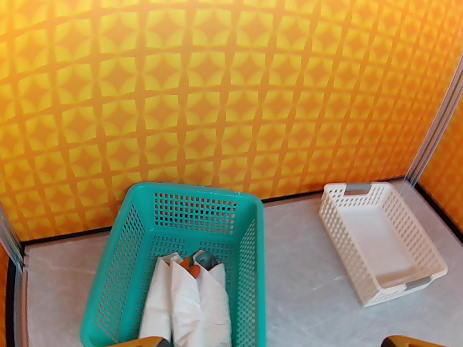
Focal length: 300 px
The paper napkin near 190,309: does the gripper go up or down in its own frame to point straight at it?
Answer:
Down
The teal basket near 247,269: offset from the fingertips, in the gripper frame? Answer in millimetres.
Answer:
Left by 14 mm, down by 261 mm, forward by 344 mm
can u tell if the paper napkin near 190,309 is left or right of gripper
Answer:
Left
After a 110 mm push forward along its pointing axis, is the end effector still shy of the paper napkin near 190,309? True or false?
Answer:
True
